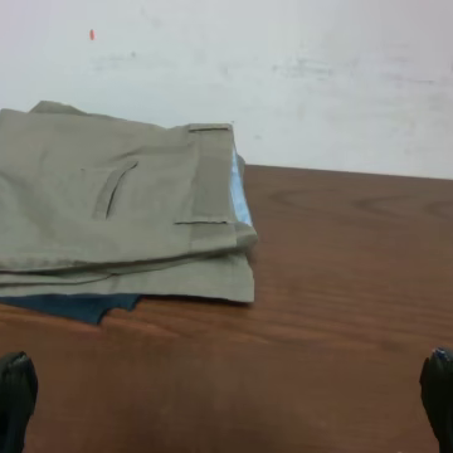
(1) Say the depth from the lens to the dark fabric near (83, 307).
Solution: 33.1 cm
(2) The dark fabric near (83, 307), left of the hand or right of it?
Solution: left
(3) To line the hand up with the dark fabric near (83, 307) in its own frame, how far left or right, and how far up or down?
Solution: left by 11.9 cm and down by 13.2 cm
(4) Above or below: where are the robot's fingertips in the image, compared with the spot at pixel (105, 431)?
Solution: above
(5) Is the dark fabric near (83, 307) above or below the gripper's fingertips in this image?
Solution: above
